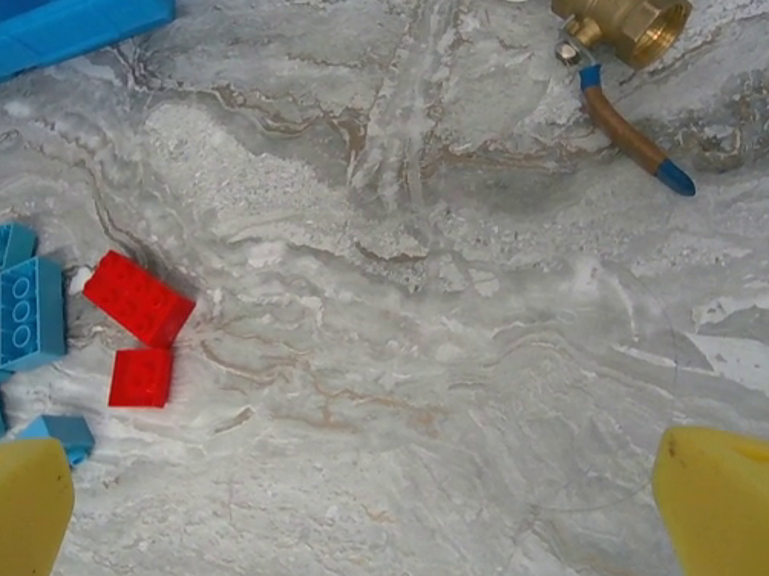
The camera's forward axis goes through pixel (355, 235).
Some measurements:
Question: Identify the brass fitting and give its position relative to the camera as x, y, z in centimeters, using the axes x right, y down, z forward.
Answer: 11.9, -11.1, 28.4

